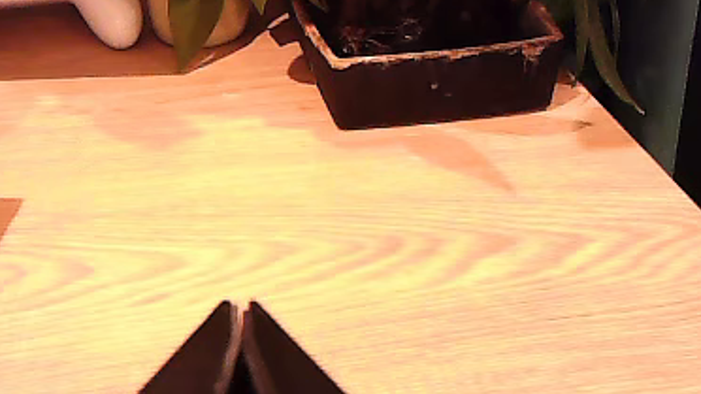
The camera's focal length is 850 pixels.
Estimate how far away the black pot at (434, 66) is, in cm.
43.7
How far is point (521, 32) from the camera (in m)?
0.464
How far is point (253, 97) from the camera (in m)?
0.490
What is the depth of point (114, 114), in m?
0.483
